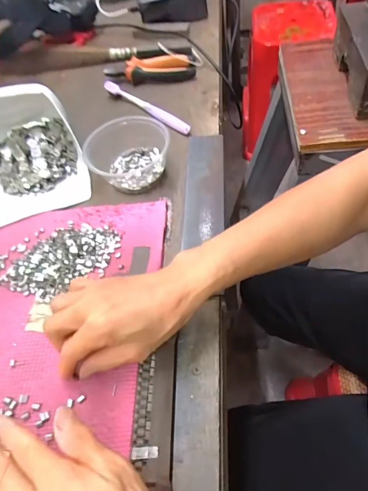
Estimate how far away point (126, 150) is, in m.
0.442
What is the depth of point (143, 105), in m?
0.535
